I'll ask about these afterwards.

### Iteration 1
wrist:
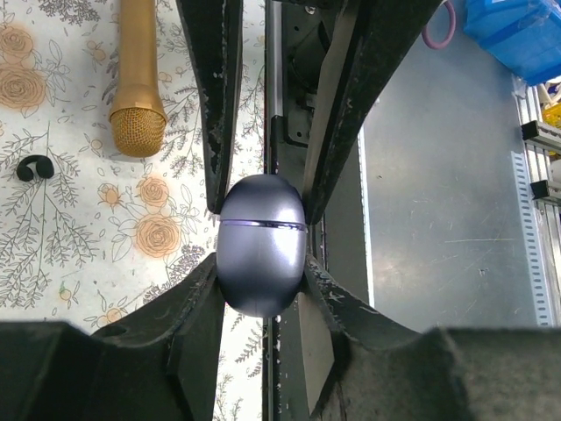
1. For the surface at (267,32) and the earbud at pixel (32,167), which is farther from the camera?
The surface at (267,32)

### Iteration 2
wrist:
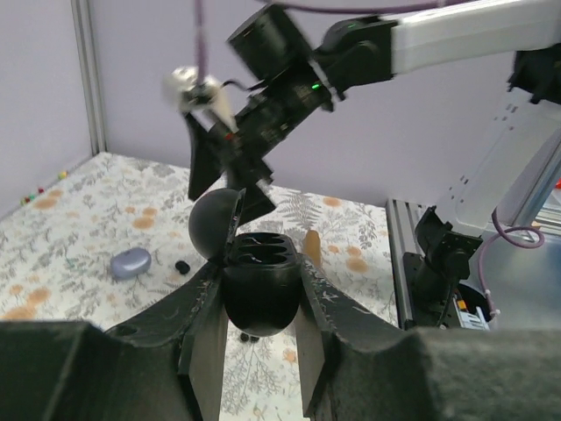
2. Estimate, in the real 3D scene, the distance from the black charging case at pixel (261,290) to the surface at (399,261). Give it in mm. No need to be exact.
About 644 millimetres
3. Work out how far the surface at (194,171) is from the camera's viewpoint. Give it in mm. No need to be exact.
About 472 millimetres
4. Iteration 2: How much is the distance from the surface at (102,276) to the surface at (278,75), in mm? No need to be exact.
About 407 millimetres

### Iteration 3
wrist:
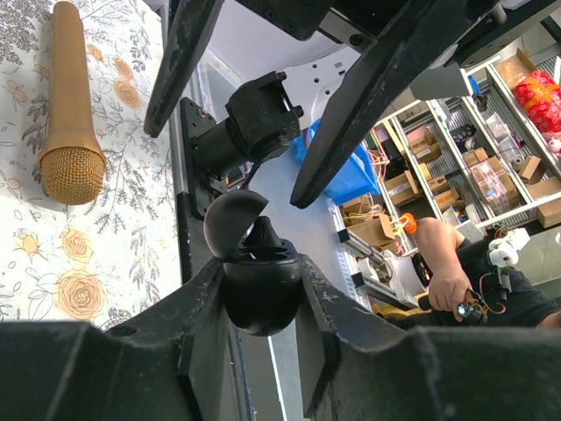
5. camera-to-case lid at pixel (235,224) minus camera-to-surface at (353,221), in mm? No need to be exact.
About -3568 millimetres
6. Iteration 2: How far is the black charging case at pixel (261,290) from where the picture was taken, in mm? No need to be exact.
About 107 millimetres
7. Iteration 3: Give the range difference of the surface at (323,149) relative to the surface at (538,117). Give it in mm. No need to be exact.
About -3466 millimetres

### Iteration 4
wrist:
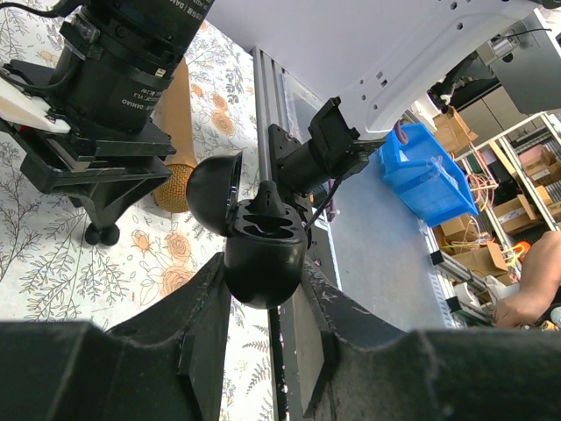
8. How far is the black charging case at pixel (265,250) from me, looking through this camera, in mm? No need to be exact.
About 102 millimetres
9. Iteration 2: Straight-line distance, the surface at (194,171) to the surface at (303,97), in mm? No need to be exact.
About 164 millimetres
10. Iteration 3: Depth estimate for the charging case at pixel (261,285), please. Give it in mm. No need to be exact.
About 106 millimetres
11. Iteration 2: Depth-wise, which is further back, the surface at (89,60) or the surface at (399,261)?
The surface at (89,60)
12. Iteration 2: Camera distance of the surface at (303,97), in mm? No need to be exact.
About 412 millimetres
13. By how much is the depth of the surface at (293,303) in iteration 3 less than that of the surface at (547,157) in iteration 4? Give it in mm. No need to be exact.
3683 millimetres
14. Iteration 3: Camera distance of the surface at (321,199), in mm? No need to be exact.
About 907 millimetres
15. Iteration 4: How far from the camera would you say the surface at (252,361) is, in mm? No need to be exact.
About 358 millimetres
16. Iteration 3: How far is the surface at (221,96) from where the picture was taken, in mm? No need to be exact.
About 669 millimetres
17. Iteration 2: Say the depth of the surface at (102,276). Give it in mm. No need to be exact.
About 575 millimetres
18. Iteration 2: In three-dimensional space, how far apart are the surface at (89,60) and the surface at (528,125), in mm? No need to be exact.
About 846 millimetres
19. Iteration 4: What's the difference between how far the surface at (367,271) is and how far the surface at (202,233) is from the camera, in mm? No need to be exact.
About 219 millimetres
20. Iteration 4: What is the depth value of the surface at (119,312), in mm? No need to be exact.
About 287 millimetres
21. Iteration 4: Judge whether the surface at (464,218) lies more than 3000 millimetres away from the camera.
Yes
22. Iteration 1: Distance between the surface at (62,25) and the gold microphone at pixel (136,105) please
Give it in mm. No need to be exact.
About 119 millimetres
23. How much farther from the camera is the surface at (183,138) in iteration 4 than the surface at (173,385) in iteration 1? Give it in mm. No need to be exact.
315 millimetres
